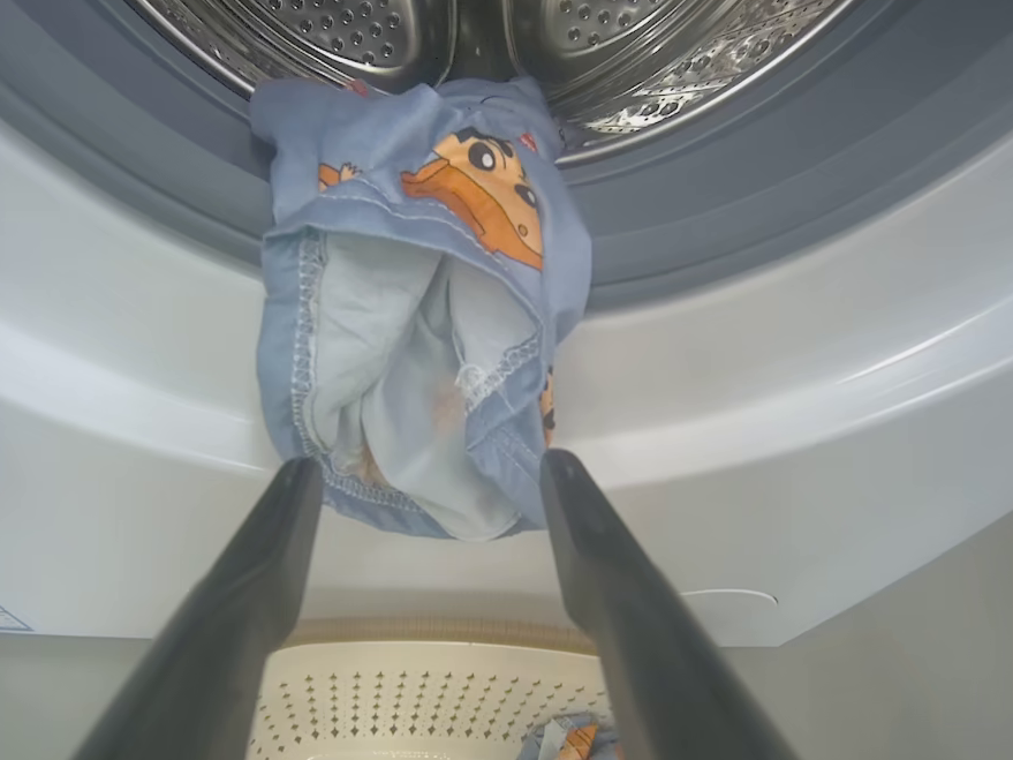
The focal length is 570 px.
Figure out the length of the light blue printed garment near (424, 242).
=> 15.4 cm
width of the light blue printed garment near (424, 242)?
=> 9.4 cm
